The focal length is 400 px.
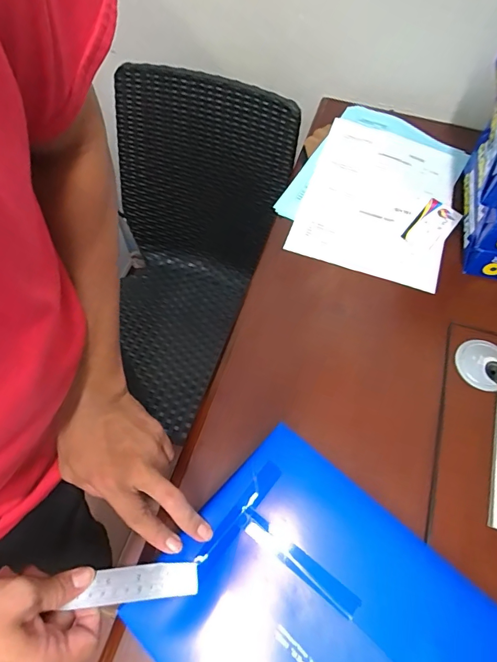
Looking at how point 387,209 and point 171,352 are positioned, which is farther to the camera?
point 171,352

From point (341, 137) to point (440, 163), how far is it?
169 mm

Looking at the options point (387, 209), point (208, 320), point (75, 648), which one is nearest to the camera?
point (75, 648)

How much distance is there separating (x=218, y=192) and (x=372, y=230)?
1.219 feet

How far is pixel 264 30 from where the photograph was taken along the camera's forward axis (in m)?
0.69

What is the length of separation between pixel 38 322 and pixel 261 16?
0.68 metres

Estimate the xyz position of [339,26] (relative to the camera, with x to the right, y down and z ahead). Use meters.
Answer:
(0.130, -0.433, 0.575)

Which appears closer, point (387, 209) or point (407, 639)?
point (407, 639)

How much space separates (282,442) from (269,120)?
0.57m

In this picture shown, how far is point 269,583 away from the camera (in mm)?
349

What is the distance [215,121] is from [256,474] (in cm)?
63.0

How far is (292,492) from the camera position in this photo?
0.39m

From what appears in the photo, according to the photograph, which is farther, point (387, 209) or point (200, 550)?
point (387, 209)

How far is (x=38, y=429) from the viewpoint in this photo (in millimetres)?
297

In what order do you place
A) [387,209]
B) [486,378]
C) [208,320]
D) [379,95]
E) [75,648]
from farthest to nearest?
[208,320]
[379,95]
[387,209]
[486,378]
[75,648]

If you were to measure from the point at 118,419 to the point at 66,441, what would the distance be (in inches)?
1.83

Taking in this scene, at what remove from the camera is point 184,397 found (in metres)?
0.82

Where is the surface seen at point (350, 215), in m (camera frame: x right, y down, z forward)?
(0.155, -0.174, 0.611)

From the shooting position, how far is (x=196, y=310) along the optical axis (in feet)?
3.09

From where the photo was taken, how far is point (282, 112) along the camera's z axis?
2.268ft

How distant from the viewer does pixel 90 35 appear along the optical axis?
254 mm

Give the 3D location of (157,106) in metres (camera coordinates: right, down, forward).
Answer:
(-0.169, -0.418, 0.751)

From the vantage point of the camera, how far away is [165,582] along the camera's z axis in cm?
34.8
